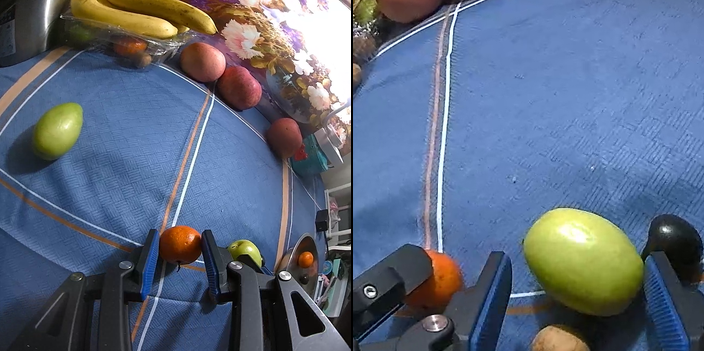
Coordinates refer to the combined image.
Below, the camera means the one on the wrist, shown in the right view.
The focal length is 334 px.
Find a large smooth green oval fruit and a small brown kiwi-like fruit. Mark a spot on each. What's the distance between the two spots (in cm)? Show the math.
Large smooth green oval fruit: pixel (583, 261), depth: about 11.9 cm
Small brown kiwi-like fruit: pixel (561, 350), depth: about 12.3 cm
Offset in the image plane: about 4.1 cm
Depth offset = 12.3 - 11.9 = 0.4 cm
Total distance = sqrt(offset in the image plane^2 + depth offset^2) = sqrt(4.1^2 + 0.4^2) = 4.1 cm
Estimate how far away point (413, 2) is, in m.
0.241
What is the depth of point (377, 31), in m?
0.263
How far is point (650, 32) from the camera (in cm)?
18.4
